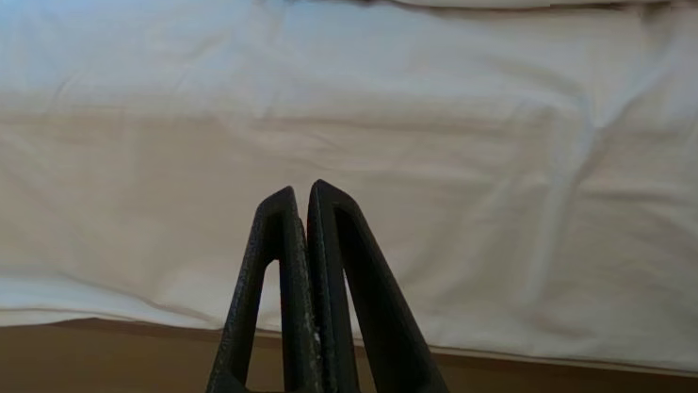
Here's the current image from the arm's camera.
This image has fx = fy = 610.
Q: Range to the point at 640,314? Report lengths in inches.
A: 22 in
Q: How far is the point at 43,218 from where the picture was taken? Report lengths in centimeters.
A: 54 cm
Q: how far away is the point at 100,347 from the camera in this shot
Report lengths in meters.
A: 0.73 m
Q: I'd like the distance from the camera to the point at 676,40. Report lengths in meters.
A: 0.51 m
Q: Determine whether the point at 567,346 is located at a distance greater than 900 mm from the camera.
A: no
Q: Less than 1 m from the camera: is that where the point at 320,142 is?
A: yes
